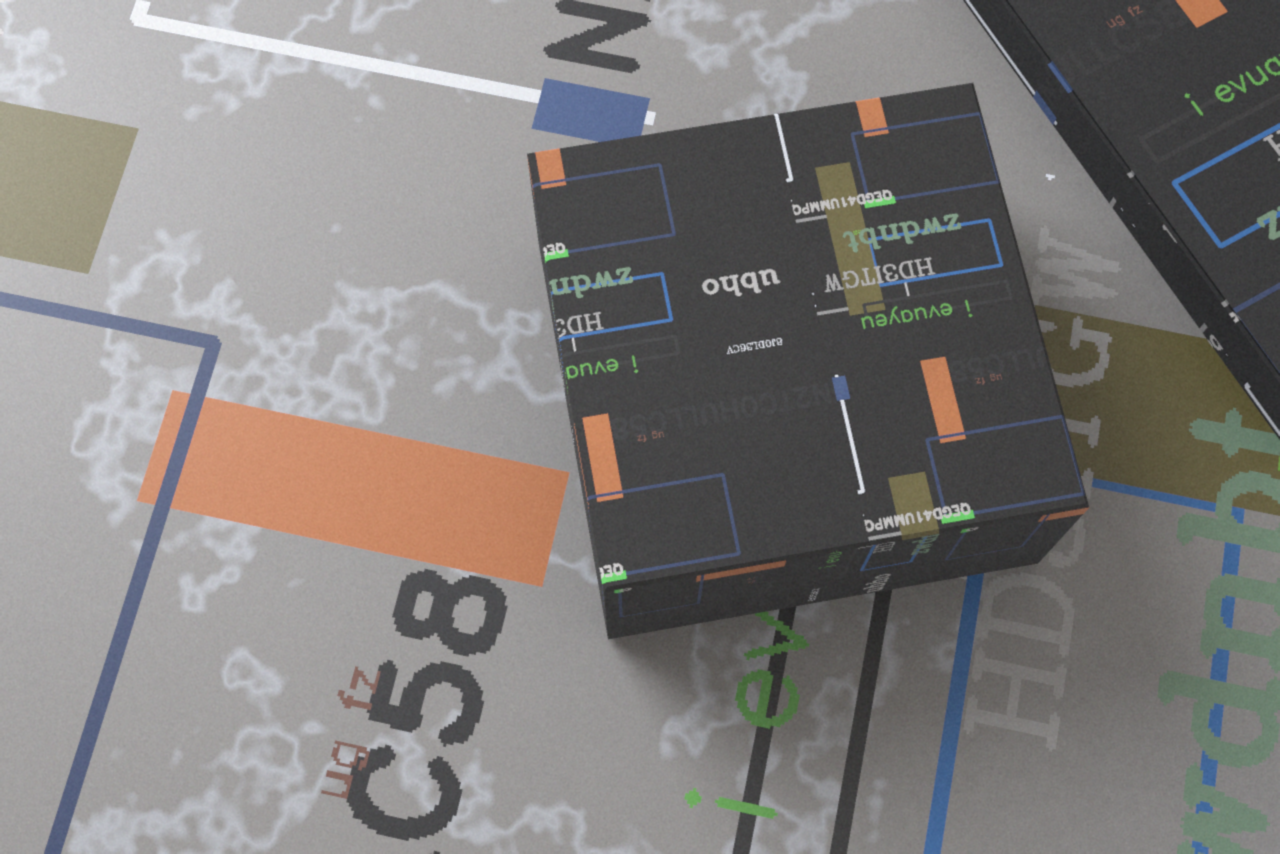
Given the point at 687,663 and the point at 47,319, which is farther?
the point at 47,319

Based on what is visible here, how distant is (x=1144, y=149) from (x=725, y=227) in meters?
0.112

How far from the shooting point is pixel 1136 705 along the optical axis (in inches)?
14.96

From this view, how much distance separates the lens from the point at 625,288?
1.180 feet

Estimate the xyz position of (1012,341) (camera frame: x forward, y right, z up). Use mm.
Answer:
(356, 78, 18)

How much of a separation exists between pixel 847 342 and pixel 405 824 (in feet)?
0.465

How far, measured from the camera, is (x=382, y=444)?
0.399 metres

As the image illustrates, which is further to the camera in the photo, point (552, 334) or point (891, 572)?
point (552, 334)

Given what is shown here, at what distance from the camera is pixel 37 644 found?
384 millimetres

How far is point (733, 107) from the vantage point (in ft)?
1.404

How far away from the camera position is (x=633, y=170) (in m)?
0.368

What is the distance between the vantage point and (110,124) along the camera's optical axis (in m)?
0.426

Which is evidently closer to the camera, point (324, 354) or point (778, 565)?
point (778, 565)

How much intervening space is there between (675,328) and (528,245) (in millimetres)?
72

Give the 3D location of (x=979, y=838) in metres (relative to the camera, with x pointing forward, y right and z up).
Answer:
(0.371, 0.074, -0.090)

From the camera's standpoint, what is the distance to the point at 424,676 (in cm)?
38.2

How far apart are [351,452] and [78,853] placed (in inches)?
4.18
